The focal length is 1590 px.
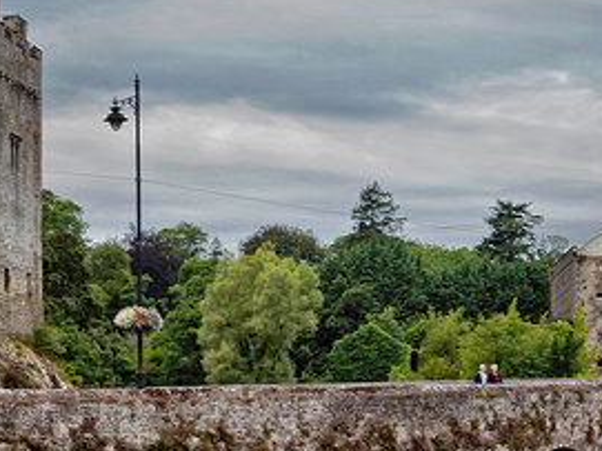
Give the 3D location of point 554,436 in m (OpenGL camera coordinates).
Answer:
(5.40, -4.52, -34.19)

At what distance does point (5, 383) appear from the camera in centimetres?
5025

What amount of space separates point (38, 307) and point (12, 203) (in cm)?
404

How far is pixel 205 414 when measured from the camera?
27.7 m

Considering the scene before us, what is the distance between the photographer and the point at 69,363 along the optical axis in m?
56.2

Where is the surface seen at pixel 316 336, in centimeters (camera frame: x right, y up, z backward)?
(69, -525, -7512)

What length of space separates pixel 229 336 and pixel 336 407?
110ft

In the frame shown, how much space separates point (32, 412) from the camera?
2528 centimetres

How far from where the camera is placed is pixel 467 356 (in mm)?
68617

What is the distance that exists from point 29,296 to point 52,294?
666 cm

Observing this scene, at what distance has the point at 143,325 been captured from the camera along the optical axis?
34.0m

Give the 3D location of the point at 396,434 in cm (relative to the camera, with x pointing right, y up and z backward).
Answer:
(183, -404, -3079)

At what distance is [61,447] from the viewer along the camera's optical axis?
2540 centimetres

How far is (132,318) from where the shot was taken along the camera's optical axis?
114 ft

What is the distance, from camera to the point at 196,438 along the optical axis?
27.4m
